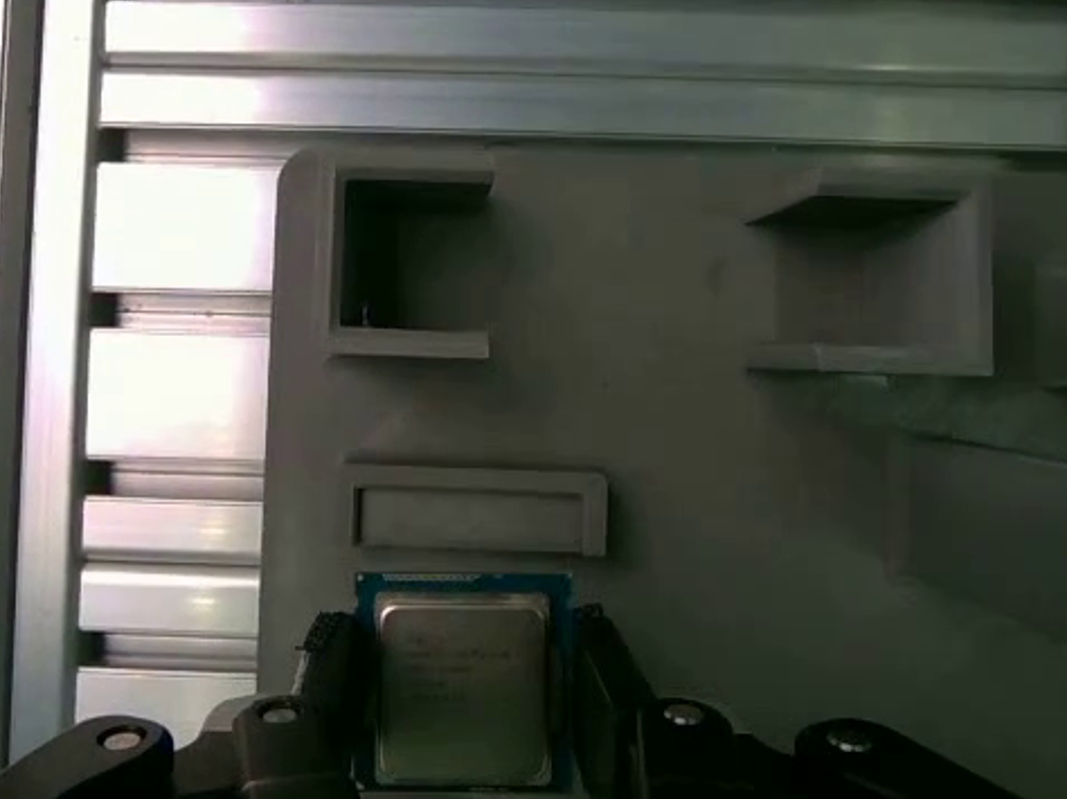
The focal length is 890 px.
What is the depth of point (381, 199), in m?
0.19
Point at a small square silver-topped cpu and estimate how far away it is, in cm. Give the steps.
Location: (464, 656)
Endpoints: (379, 689), (545, 689)
Apparent span = 545 - 379 = 166 px
Actual span ≈ 2.7 cm
Distance from the camera = focal length × actual span / apparent span = 890 × 2.7 / 166 = 14.5 cm
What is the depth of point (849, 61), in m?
0.21
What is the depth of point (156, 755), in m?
0.10
